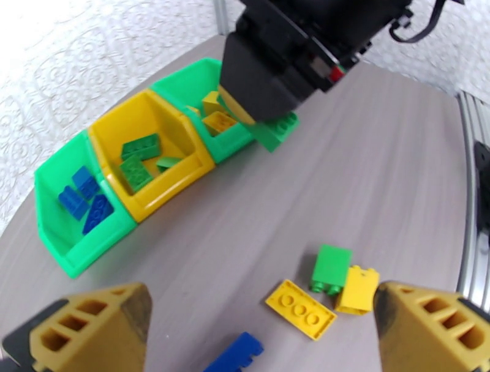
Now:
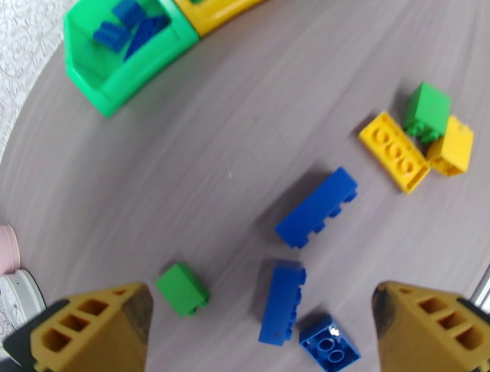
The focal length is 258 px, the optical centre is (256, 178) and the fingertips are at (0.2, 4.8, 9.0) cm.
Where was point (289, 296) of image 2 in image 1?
out of view
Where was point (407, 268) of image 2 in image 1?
out of view
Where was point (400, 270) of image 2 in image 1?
out of view
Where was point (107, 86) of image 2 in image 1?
[70, 254]
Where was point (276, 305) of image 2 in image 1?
out of view
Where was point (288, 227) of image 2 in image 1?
out of view
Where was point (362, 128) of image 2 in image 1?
[271, 295]
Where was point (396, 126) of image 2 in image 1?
[300, 289]
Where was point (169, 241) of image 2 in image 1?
out of view
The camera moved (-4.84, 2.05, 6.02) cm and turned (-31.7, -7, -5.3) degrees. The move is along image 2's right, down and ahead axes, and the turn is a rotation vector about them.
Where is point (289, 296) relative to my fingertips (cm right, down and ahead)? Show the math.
Same point in image 1: out of view, so can't triangulate
Estimated depth ≈ 16.6 cm
Right of the camera ≈ 2.4 cm
Down from the camera ≈ 8.4 cm
Offset = (right, down, depth) - fingertips = (2.4, 8.4, 16.6) - (0.2, 4.8, 9.0) = (2.2, 3.6, 7.6) cm
Between the fingers? no
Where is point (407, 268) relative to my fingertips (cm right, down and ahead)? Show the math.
Same point in image 1: out of view, so can't triangulate
Estimated depth ≈ 17.9 cm
Right of the camera ≈ 13.0 cm
Down from the camera ≈ 7.8 cm
Offset = (right, down, depth) - fingertips = (13.0, 7.8, 17.9) - (0.2, 4.8, 9.0) = (12.8, 3.0, 8.9) cm
Between the fingers? no
